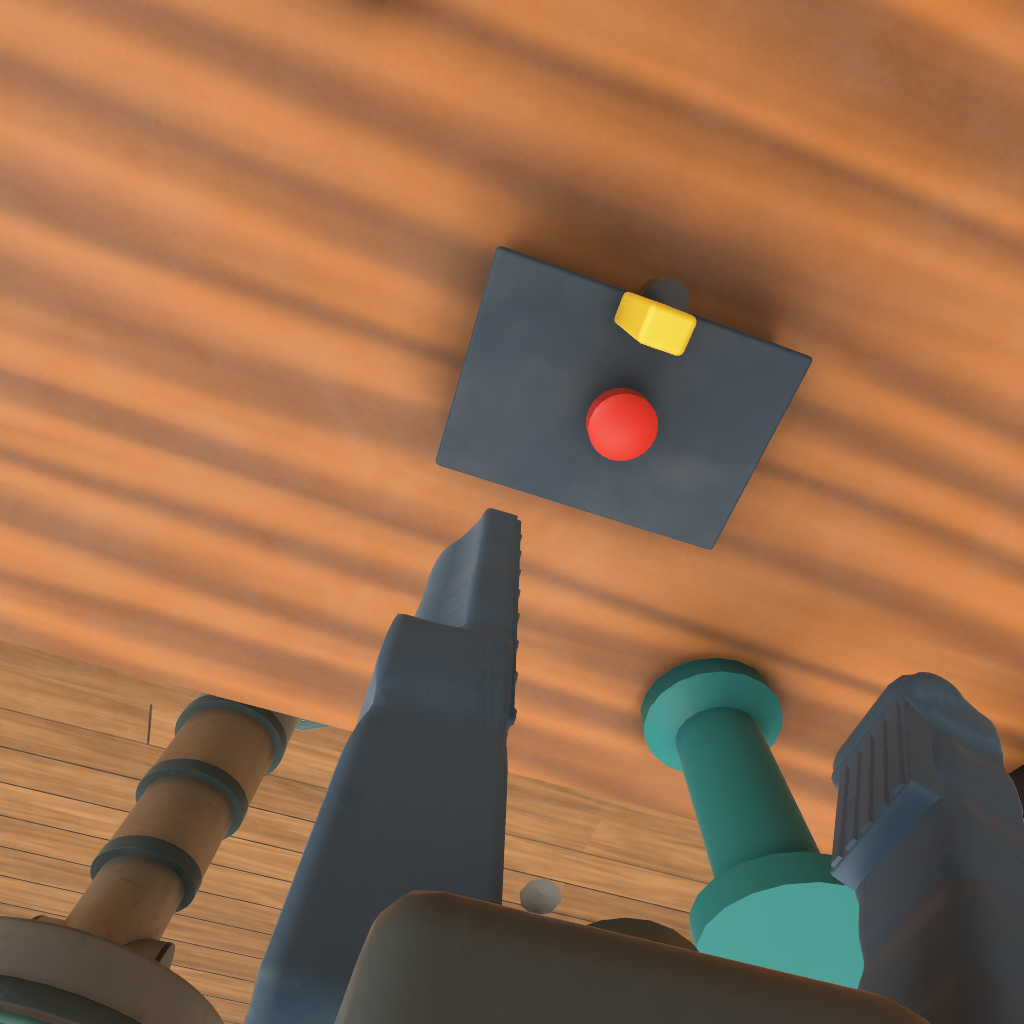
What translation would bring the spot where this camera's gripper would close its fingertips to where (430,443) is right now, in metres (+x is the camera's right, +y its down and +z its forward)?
(-0.039, -0.049, 0.135)

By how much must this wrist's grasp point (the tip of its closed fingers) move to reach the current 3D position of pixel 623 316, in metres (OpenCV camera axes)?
(0.041, -0.083, 0.052)

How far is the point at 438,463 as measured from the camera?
0.809 ft

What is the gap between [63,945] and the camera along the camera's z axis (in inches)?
18.80

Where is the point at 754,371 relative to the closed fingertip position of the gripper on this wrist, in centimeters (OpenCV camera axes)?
(9.7, -7.0, 7.7)

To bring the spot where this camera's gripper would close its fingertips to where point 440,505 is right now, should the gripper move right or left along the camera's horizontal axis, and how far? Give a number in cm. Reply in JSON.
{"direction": "left", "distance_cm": 3.5}

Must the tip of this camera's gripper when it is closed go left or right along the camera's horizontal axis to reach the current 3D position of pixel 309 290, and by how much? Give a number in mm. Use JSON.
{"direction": "left", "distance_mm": 88}

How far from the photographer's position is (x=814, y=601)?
0.315 metres

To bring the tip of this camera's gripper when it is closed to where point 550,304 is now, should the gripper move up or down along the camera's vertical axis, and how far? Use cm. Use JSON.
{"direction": "up", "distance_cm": 9.4}

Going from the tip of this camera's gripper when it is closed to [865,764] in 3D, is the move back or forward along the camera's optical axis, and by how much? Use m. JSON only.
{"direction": "back", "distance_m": 0.024}

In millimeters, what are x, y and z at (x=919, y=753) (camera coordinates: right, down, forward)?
(78, 46, 110)

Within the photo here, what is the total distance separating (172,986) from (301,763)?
3.490ft

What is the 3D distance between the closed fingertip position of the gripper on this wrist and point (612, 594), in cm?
17.9

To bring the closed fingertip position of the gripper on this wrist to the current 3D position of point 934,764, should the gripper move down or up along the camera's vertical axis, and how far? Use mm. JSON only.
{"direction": "down", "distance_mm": 32}

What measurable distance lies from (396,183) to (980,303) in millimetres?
256

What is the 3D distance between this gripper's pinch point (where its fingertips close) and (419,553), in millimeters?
167

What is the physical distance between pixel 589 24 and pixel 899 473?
23.9 centimetres

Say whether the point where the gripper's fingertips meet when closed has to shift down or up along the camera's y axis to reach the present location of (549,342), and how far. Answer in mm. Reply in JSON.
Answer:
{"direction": "up", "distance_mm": 81}

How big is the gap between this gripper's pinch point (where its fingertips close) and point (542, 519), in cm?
15.1

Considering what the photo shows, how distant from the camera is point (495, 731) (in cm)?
7.7
